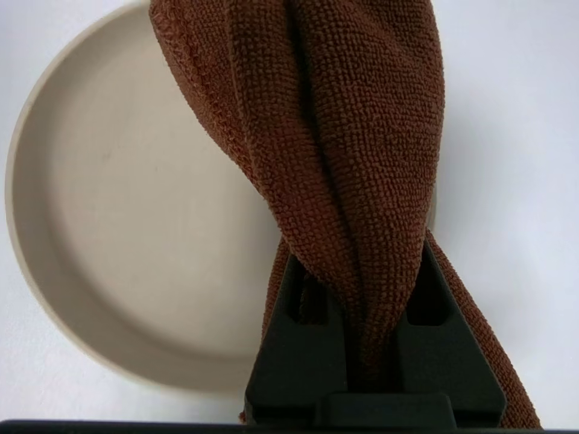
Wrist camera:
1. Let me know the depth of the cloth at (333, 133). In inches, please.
Estimated at 3.3 in.
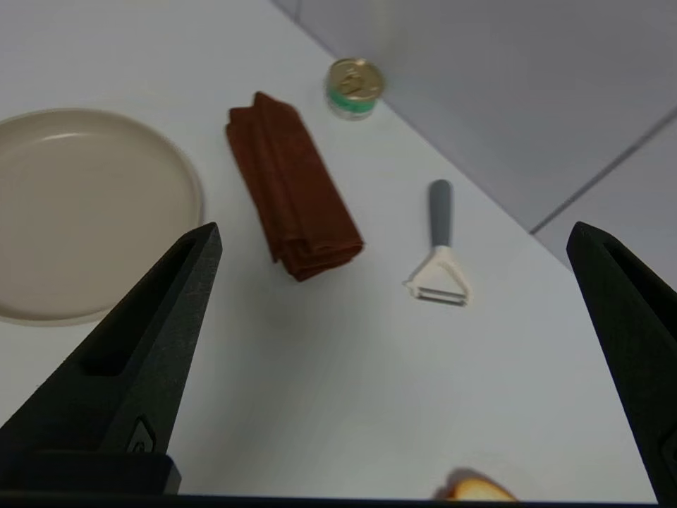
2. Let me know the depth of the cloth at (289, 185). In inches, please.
Estimated at 17.6 in.
